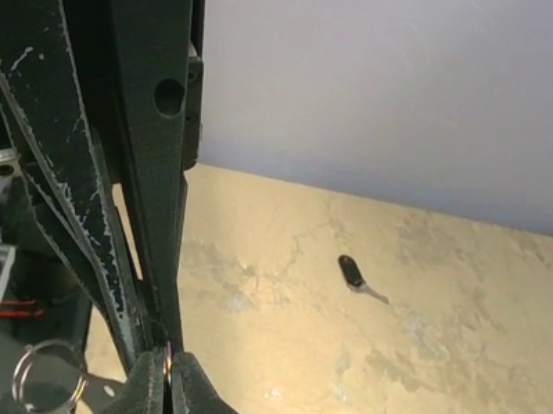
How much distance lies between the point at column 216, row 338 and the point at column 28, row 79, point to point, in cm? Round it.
Approximately 49cm
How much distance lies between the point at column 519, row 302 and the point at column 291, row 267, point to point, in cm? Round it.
Approximately 30cm
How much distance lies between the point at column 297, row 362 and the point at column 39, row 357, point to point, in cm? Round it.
Approximately 25cm
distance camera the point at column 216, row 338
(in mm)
Approximately 594mm
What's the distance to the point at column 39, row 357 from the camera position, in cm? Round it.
Approximately 49cm
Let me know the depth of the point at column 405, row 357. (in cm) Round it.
Approximately 66cm
